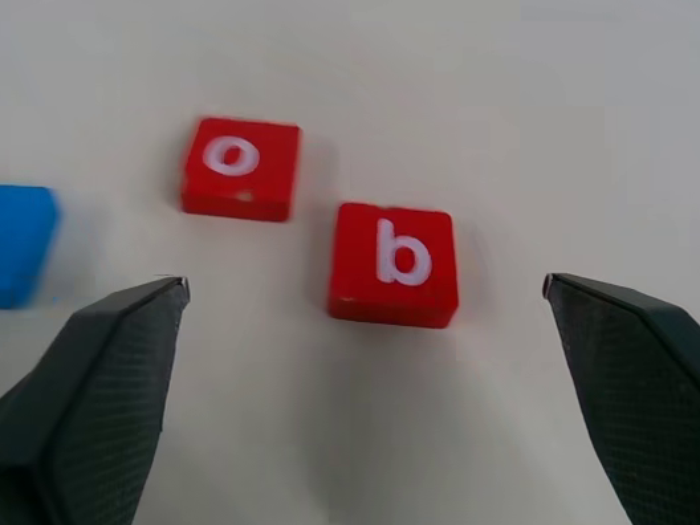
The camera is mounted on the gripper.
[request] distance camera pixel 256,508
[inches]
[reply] 3.9in
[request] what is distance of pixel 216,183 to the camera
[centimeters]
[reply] 13.4cm
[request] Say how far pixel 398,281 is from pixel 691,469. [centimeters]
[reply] 7.1cm
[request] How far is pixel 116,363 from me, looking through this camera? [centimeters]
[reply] 6.9cm
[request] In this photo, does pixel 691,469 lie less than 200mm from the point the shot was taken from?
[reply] yes
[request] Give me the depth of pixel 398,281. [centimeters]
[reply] 12.4cm
